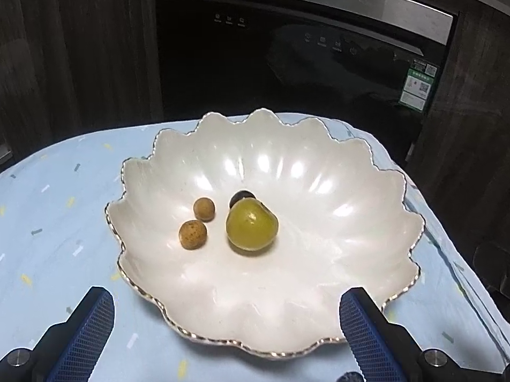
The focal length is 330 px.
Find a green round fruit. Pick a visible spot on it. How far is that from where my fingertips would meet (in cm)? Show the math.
Where the fingertips would meet: pixel (225, 288), depth ≈ 13.1 cm
Green round fruit: pixel (252, 226), depth ≈ 28.9 cm
Forward = object depth - fingertip depth = 28.9 - 13.1 = 15.8 cm
Right of the fingertips ≈ 2.4 cm
Down from the fingertips ≈ -1.4 cm
Distance = sqrt(forward^2 + right^2 + down^2) = sqrt(15.8^2 + 2.4^2 + (-1.4)^2) = 16.0 cm
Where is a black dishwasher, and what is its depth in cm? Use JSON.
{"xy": [246, 38], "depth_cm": 56.6}
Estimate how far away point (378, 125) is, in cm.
52.0
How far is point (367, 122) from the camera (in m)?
0.530
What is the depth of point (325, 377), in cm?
23.0
